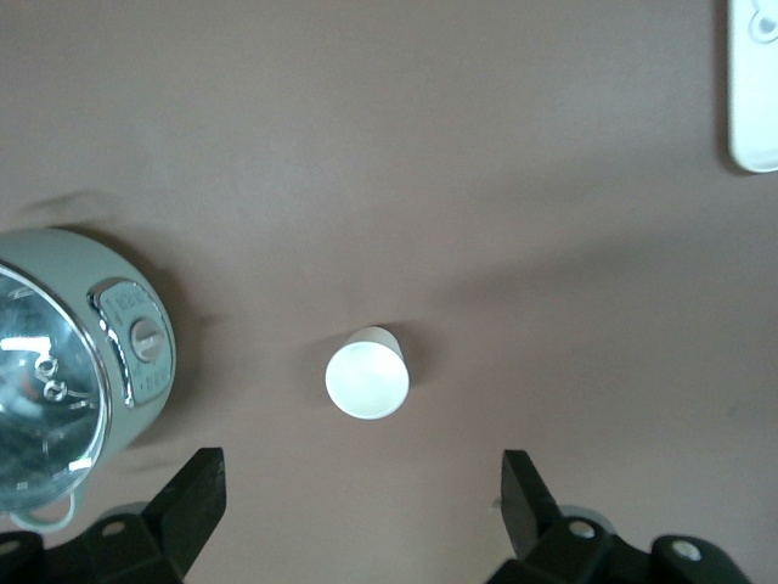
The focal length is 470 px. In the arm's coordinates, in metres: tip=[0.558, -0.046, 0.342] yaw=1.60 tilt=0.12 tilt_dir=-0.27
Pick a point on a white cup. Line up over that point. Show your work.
White cup: pixel (368, 380)
Going straight down, the gripper lands at: (394, 290)
Gap right in the image ≈ -0.023 m
Gap up in the image ≈ -0.069 m
Image right, in the arm's axes = (cos(yaw), sin(yaw)) = (cos(1.60), sin(1.60)) = (-0.029, 1.000)
Image up, in the arm's axes = (-sin(yaw), cos(yaw)) = (-1.000, -0.029)
Move = gap right × image right + gap up × image up = -0.023 × (-0.029, 1.000) + (-0.069) × (-1.000, -0.029) = (0.070, -0.021) m
New position = tip + move = (0.558, -0.046) + (0.070, -0.021) = (0.628, -0.067) m
Length of the move = √(0.070² + (-0.021)²) = 0.073 m
Already lined up (within 0.02 m)? 0.073 ≥ 0.02, so no
